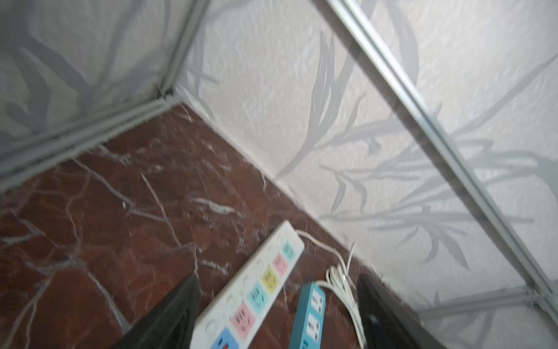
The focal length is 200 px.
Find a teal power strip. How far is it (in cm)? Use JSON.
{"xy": [305, 336], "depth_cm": 36.7}
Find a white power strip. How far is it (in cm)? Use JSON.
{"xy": [229, 321], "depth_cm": 29.5}
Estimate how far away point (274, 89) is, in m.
0.49
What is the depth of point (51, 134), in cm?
32.0
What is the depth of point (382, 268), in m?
0.75
